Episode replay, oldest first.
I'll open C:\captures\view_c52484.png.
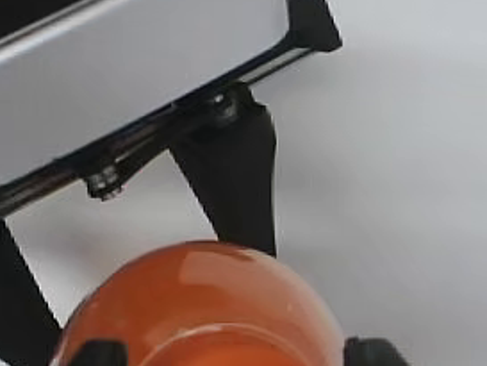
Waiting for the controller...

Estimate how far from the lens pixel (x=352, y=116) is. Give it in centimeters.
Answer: About 37.5 cm
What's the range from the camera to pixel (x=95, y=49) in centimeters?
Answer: About 15.0 cm
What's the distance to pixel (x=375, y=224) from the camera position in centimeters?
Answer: About 37.4 cm
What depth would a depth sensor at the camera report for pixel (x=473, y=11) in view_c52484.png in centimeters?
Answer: About 38.7 cm
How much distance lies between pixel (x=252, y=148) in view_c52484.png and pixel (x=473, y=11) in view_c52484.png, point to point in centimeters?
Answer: About 18.7 cm
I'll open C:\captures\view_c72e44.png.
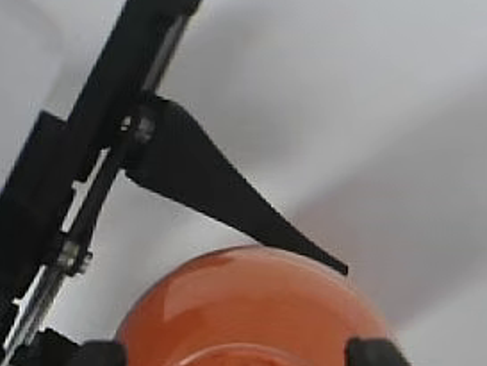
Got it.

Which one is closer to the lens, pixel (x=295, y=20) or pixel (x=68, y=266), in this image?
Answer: Pixel (x=68, y=266)
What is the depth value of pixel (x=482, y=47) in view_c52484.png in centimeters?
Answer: About 38.7 cm
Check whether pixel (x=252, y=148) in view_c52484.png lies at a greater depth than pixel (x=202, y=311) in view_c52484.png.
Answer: Yes
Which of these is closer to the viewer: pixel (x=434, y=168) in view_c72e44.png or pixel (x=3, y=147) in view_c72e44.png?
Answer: Pixel (x=3, y=147) in view_c72e44.png
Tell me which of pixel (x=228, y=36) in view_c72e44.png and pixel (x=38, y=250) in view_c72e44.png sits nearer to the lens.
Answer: Pixel (x=38, y=250) in view_c72e44.png
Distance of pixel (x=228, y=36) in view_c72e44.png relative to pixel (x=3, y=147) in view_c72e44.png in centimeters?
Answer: About 21.6 cm
